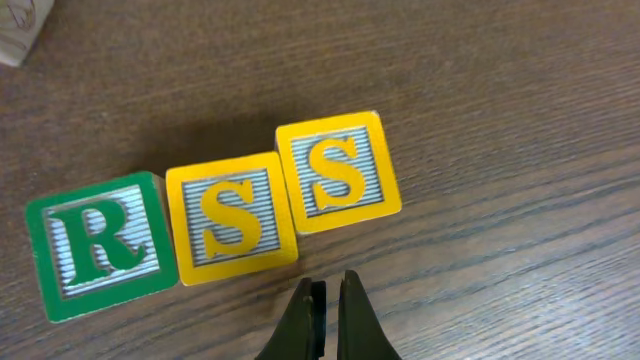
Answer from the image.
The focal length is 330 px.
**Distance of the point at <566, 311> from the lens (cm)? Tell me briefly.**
The point at <566, 311> sits 12.7 cm from the camera.

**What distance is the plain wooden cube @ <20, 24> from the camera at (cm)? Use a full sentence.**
From where the picture was taken, the plain wooden cube @ <20, 24> is about 10.6 cm away.

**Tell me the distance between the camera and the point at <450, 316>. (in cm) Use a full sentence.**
The point at <450, 316> lies at roughly 12.0 cm from the camera.

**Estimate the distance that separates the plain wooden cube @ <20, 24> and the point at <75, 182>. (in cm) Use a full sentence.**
distance from the plain wooden cube @ <20, 24> to the point at <75, 182> is roughly 5.4 cm

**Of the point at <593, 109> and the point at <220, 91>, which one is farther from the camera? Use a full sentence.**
In this photo, of the point at <220, 91> and the point at <593, 109>, the more distant one is the point at <593, 109>.

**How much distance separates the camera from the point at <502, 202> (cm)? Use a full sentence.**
Seen from the camera, the point at <502, 202> lies at a depth of 13.0 cm.

